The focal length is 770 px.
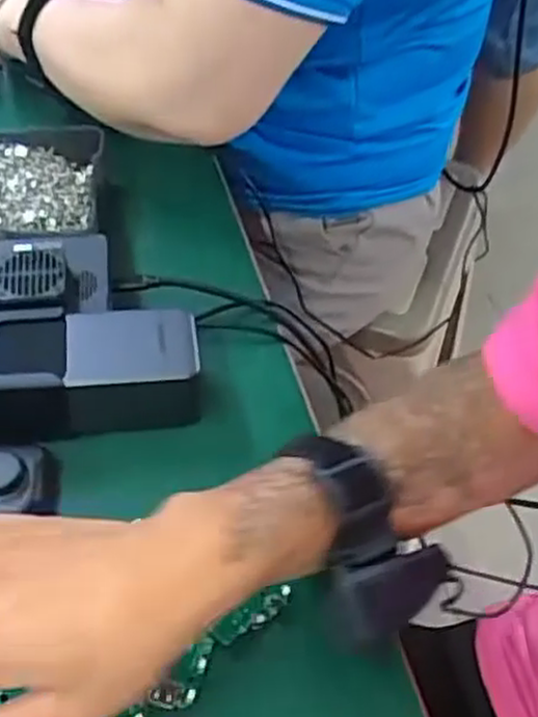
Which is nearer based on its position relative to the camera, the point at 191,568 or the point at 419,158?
the point at 191,568

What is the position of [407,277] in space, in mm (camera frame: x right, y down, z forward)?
(143, -82, 826)

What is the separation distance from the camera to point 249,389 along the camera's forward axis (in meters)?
0.481

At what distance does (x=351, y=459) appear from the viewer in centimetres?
34.9

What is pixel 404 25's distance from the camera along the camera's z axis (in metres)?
0.619

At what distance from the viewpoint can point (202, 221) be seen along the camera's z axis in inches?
25.43

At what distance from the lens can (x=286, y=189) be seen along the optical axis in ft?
2.293

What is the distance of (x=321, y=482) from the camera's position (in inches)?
13.24

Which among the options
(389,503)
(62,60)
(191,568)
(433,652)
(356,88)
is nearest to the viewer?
(191,568)

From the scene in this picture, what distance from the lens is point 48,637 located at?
0.930 ft

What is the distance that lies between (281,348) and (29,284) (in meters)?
0.164

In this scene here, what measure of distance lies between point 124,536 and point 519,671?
12.20 inches

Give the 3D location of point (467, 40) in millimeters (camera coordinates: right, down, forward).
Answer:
(159, -256, 664)

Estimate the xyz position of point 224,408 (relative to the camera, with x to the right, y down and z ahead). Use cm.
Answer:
(-2.7, 3.1, 47.0)

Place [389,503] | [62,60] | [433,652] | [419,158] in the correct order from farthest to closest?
[419,158] > [62,60] > [433,652] > [389,503]

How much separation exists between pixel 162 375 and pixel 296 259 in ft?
1.092

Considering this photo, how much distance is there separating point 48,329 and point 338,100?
33.0cm

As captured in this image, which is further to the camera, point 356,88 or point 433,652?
point 356,88

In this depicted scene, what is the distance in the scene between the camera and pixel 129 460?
443mm

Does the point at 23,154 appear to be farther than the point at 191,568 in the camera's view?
Yes

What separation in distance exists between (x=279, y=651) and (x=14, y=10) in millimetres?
536

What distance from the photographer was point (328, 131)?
657 millimetres

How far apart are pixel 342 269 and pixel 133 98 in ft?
0.903
